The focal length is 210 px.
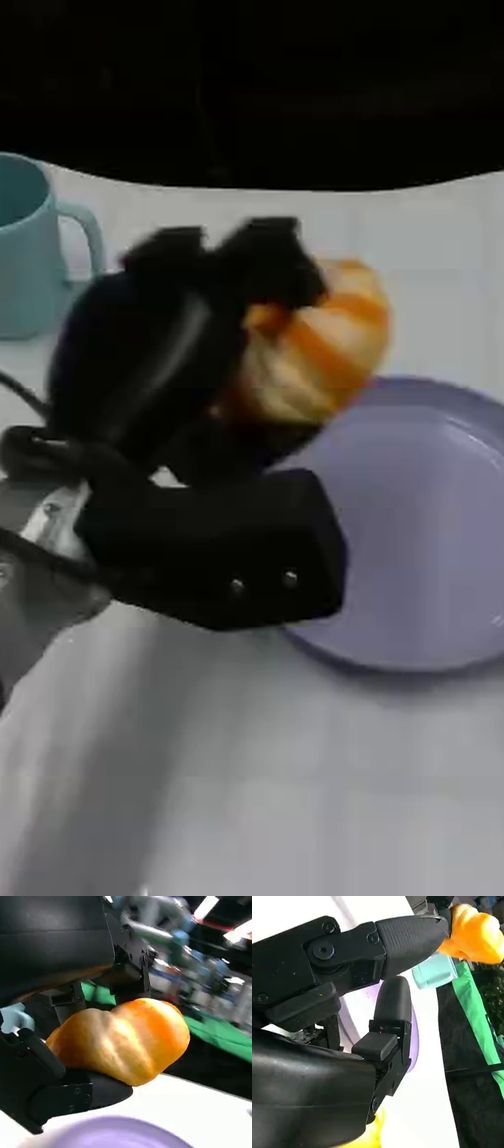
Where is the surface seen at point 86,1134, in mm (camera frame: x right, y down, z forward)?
(-45, 127, 230)

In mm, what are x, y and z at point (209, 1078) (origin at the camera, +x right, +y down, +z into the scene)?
(299, 204, 753)

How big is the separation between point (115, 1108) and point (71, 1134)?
4.14 inches

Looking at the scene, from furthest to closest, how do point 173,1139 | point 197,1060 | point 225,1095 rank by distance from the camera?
point 197,1060 → point 225,1095 → point 173,1139

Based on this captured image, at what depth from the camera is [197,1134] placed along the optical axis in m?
0.325

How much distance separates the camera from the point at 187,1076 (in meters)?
0.751

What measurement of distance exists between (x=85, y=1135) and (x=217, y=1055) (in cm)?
64.6

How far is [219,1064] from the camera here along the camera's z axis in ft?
2.475

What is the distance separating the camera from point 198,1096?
461 mm

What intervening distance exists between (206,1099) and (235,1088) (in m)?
0.360

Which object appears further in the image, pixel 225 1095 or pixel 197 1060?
pixel 197 1060

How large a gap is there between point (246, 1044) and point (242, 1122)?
19.48 inches

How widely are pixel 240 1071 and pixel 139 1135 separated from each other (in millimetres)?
644

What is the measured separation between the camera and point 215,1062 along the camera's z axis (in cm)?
75.4

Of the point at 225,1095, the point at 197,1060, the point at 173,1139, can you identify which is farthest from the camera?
the point at 197,1060

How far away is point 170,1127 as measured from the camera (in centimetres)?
31.6

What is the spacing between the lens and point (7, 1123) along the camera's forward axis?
218 millimetres

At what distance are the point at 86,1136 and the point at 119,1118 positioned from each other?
4.6 cm

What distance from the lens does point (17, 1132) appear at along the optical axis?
0.211m

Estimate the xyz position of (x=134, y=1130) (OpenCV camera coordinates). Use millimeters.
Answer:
(10, 133, 251)

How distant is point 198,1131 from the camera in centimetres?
33.3
